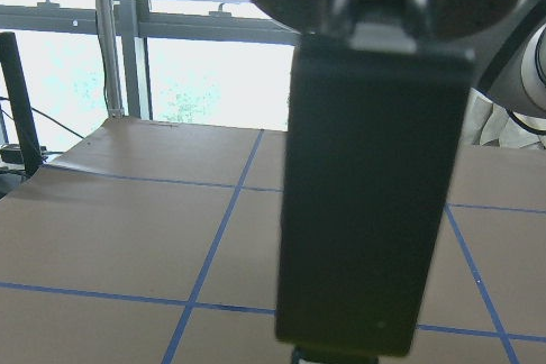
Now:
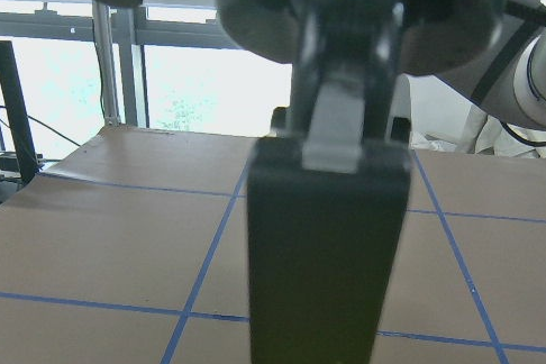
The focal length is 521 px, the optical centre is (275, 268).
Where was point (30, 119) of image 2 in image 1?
[34, 111]
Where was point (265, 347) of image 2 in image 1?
moved
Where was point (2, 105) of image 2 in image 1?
[6, 96]
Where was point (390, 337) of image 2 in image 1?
hidden
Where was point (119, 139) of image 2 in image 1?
[123, 131]
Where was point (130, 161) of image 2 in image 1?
[134, 153]
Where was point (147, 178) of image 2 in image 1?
[151, 169]
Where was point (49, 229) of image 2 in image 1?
[54, 221]
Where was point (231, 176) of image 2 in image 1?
[236, 168]
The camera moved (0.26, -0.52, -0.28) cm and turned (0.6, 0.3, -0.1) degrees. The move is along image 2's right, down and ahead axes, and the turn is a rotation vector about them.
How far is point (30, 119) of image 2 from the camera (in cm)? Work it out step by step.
Same point in image 1: (34, 111)
Lens distortion: small
Corrected for the turn = (34, 111) rotated by (-0.6, -0.3, 0.1) degrees = (32, 116)
Parallax in y = 116 - 119 = -3 px, too small to triangulate
Estimated depth: about 121.0 cm
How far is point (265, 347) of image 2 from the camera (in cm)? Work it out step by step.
Same point in image 1: it moved, so can't triangulate
Estimated depth: about 13.0 cm
